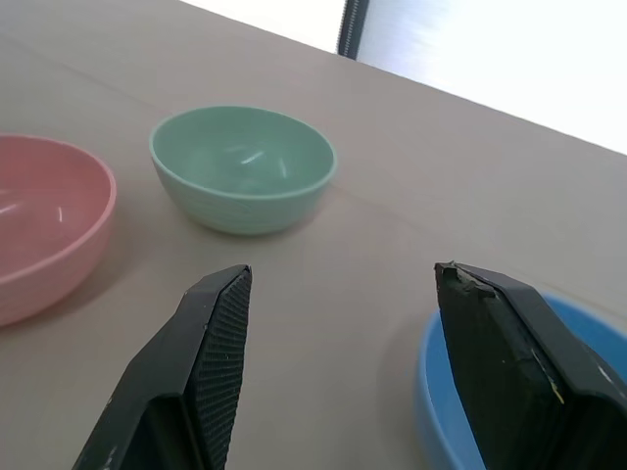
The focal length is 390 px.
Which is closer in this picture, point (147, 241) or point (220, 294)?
point (220, 294)

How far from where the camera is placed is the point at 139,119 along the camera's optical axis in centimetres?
37.9

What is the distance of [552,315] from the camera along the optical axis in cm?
6.7

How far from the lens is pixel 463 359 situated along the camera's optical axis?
0.273 ft

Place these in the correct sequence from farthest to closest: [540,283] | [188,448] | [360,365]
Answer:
[540,283]
[360,365]
[188,448]

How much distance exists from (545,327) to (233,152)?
28.7 centimetres

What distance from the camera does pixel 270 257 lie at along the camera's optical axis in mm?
268

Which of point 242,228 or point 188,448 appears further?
point 242,228

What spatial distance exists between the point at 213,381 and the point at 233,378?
0.013m

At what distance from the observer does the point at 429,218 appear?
13.32 inches

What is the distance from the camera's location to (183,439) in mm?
60

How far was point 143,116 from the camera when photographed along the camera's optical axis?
386mm

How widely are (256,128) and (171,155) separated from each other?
0.261 feet

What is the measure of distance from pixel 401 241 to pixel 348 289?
0.076 meters

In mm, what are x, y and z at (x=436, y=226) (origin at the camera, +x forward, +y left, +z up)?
(331, -109, 7)

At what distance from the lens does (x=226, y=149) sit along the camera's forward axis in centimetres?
31.8

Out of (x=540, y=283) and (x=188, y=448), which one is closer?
(x=188, y=448)

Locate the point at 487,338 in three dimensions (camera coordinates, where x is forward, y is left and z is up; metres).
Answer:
(0.071, -0.033, -0.019)

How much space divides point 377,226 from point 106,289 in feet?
0.659

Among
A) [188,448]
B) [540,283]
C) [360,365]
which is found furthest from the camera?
[540,283]

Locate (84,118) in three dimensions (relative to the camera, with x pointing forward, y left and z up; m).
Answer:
(0.363, 0.212, 0.110)

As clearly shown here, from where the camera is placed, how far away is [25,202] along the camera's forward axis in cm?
24.4

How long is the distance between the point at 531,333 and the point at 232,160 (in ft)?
0.928
